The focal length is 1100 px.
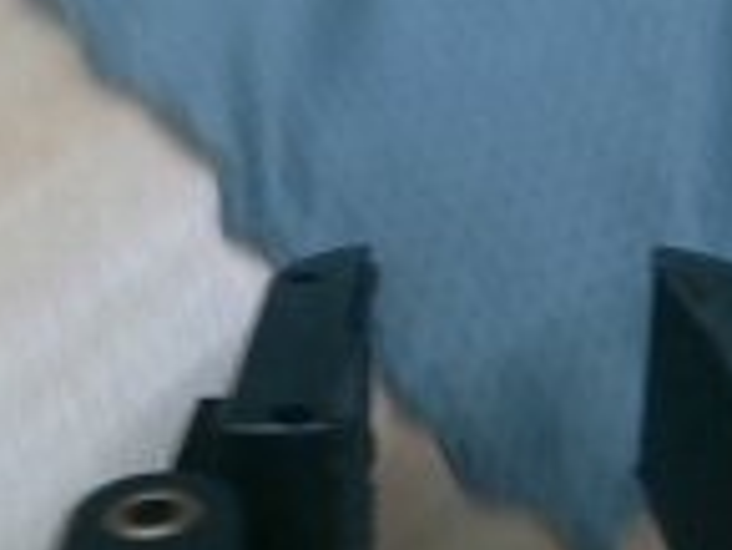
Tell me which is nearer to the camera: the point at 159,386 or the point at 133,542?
the point at 133,542

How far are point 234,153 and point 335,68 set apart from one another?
0.021 m

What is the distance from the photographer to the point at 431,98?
16.6 cm

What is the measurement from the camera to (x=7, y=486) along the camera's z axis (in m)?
0.143

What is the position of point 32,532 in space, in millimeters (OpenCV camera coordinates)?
(-42, 33, 140)

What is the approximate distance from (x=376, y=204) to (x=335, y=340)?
0.235 feet

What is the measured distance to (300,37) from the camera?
167 mm

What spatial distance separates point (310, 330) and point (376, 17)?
9.0 cm

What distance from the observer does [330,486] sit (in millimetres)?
78

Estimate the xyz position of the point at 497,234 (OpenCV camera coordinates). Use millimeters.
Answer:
(19, -6, 159)

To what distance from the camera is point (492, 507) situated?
0.148 m

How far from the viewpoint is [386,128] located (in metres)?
0.164

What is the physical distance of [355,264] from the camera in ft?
0.356

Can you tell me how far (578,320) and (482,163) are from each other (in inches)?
1.07

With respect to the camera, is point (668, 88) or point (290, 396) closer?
point (290, 396)

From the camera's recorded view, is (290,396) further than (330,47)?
No

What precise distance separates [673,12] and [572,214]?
1.51 inches

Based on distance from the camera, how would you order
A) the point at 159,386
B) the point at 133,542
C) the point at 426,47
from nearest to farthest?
1. the point at 133,542
2. the point at 159,386
3. the point at 426,47

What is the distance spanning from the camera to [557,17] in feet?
0.560

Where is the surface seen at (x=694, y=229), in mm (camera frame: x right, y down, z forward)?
(48, -7, 158)

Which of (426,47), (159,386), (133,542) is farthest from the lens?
(426,47)

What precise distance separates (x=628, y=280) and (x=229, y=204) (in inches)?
2.30

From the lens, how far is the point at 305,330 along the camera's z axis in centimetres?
9.2
